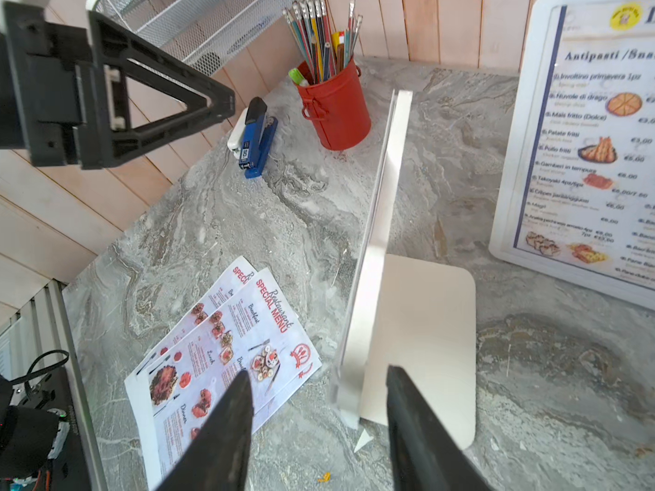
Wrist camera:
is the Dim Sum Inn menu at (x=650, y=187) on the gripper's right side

yes

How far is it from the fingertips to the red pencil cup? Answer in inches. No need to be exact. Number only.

16

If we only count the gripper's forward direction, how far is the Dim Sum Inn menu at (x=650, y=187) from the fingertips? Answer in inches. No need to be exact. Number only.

5

